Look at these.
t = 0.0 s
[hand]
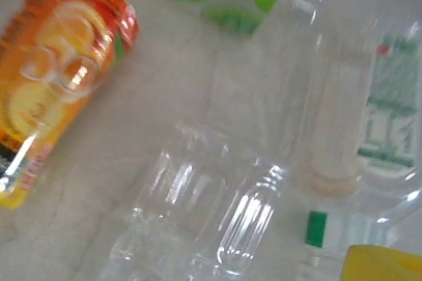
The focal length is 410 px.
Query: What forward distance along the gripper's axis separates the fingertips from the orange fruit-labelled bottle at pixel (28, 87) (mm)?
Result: 115 mm.
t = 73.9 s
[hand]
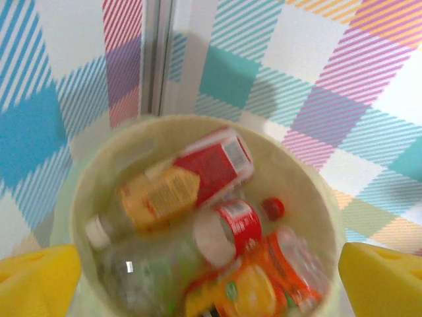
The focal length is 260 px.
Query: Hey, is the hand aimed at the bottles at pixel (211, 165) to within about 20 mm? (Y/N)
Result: N.
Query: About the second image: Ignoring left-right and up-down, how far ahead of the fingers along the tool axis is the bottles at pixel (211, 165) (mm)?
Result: 164 mm.
